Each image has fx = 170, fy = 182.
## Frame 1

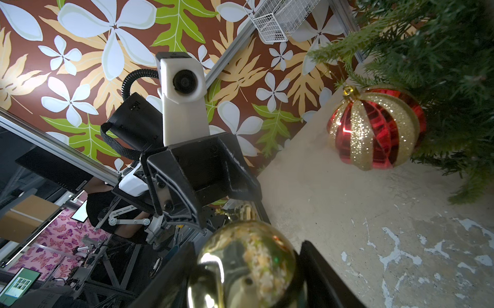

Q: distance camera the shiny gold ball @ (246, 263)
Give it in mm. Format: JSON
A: {"result_mm": 70}
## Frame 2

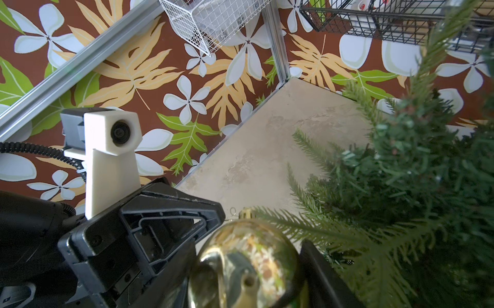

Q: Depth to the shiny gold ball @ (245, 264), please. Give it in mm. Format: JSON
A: {"result_mm": 69}
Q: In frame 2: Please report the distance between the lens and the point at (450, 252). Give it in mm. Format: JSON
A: {"result_mm": 94}
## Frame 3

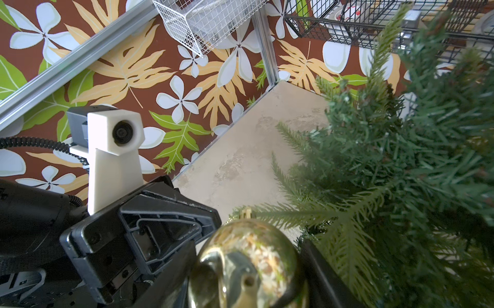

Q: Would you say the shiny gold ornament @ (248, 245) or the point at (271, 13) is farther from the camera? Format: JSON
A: {"result": "point at (271, 13)"}
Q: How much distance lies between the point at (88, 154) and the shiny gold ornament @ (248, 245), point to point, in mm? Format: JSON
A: {"result_mm": 151}
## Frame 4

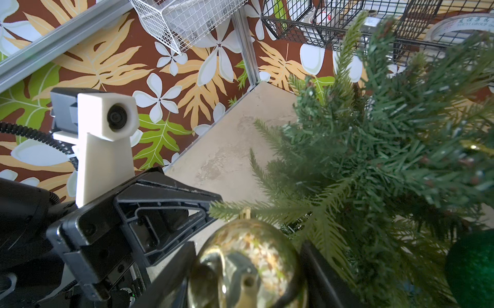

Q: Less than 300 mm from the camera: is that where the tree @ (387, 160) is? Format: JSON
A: {"result": true}
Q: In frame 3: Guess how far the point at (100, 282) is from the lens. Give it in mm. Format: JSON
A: {"result_mm": 131}
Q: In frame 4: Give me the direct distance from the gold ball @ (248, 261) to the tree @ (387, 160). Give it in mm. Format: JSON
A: {"result_mm": 117}
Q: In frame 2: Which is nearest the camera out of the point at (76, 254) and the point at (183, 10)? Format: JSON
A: {"result": "point at (76, 254)"}
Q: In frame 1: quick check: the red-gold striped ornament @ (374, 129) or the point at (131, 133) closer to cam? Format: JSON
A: {"result": "red-gold striped ornament @ (374, 129)"}
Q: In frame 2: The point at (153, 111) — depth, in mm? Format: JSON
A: {"result_mm": 508}
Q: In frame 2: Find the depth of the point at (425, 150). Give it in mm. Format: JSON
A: {"result_mm": 83}
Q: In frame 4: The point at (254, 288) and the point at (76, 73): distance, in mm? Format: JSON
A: {"result_mm": 562}
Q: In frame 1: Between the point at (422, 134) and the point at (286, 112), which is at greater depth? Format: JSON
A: {"result": "point at (286, 112)"}
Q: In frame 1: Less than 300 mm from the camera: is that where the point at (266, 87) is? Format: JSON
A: {"result": false}
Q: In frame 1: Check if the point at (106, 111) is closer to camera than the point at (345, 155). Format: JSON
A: {"result": false}
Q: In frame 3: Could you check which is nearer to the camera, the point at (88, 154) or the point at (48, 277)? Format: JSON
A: {"result": "point at (88, 154)"}
